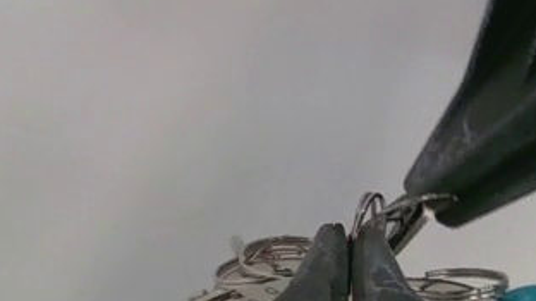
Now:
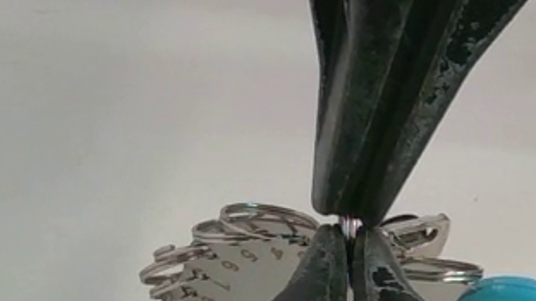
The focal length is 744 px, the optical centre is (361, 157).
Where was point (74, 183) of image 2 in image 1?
[187, 92]
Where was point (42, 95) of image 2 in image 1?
[161, 5]
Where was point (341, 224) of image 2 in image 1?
on the gripper
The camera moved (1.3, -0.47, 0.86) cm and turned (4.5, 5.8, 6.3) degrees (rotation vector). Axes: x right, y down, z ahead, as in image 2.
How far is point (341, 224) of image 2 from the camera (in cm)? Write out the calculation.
Same point in image 1: it moves with the camera, so can't triangulate
Depth ~ 13.9 cm
